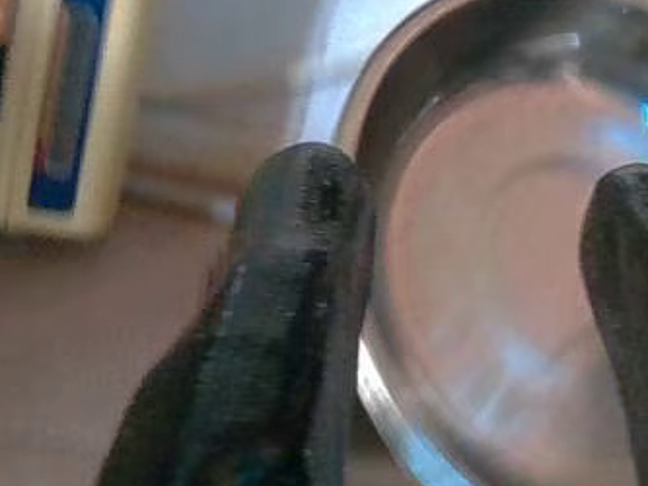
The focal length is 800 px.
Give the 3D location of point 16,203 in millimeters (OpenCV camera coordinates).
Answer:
(-126, -17, 344)

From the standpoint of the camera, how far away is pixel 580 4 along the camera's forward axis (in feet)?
0.784

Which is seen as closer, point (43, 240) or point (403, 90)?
point (403, 90)

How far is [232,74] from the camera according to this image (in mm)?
498

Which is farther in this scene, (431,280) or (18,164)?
(18,164)

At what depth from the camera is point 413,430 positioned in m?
0.182

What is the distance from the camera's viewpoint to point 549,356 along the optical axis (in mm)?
201

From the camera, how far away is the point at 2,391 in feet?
0.961

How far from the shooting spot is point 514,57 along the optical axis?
24.2 centimetres

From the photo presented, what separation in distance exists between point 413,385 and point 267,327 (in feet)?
0.423

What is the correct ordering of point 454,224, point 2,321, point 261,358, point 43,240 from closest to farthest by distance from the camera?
point 261,358, point 454,224, point 2,321, point 43,240

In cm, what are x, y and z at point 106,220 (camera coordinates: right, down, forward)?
(-9.5, -1.1, 36.5)

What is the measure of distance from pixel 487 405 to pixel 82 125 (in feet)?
0.709

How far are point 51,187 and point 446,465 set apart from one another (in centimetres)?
22.7

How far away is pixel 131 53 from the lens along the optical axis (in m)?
0.331

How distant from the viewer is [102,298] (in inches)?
14.14

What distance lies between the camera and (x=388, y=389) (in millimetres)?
183

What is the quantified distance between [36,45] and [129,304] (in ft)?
0.381

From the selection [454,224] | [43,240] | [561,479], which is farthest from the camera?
[43,240]

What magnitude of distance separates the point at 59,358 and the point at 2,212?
0.072 metres

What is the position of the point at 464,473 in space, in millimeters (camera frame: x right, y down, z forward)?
(33, 53, 184)

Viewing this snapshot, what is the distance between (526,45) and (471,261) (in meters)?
0.078

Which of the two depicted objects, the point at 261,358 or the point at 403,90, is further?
the point at 403,90
